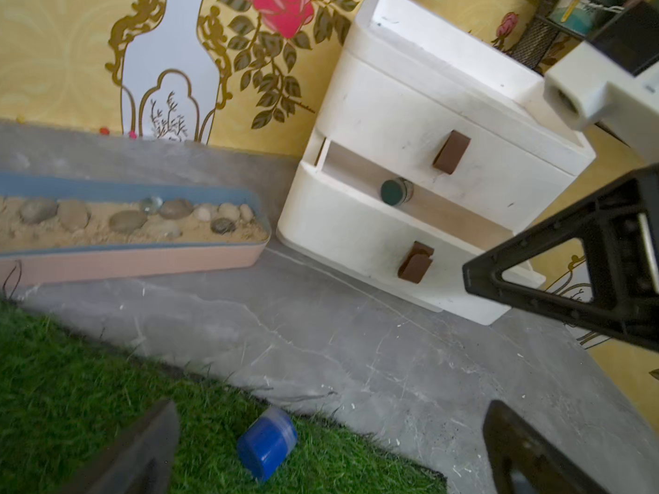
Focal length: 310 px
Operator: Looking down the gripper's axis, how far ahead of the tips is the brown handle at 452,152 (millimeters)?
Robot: roughly 247 mm
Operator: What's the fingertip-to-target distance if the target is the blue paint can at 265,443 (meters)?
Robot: roughly 0.158 m
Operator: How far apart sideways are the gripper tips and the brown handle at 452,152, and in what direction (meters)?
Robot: 0.124 m right
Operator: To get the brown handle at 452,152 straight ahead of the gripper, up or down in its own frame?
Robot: up
